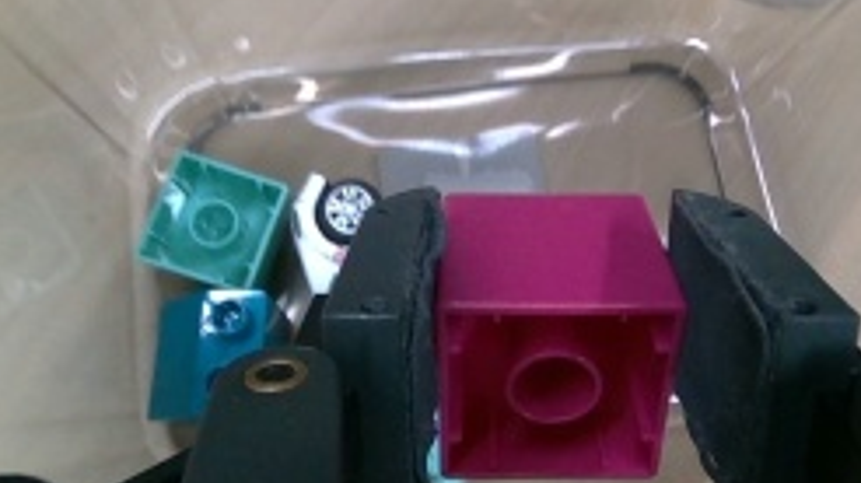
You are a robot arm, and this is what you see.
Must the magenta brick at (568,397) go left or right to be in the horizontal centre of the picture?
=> Left.
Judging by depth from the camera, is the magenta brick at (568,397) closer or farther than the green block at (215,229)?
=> Closer.
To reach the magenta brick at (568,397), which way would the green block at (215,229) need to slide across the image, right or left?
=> Right.
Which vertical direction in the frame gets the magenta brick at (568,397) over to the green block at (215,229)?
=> Up.
